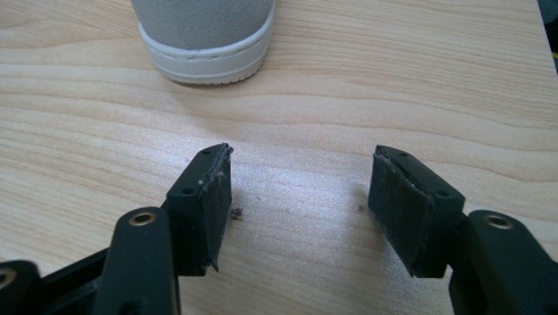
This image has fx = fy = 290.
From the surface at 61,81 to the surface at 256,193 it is 11.1 cm.
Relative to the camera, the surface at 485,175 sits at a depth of 11.4 cm.
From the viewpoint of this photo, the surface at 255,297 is 9.1 cm away.
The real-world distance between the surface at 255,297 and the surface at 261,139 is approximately 6.0 cm.
